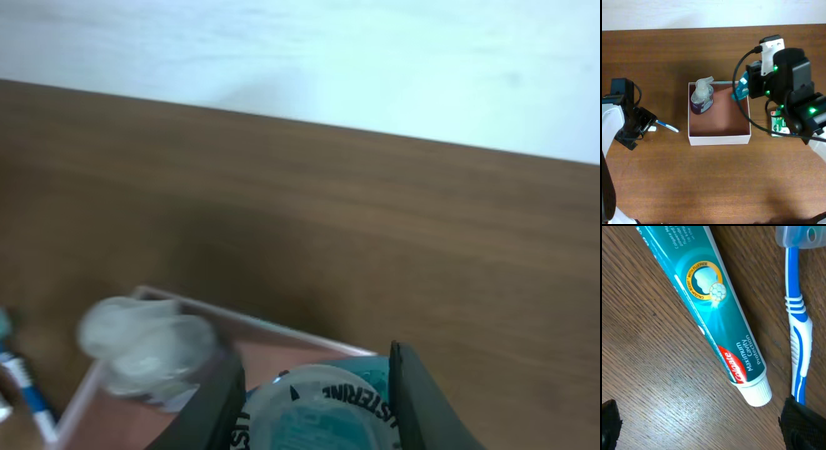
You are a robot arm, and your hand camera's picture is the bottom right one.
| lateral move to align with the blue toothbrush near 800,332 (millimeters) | 53 to the right |
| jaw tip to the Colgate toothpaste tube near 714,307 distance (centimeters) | 4.8 |
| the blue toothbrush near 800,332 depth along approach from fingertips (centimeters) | 2.6 |
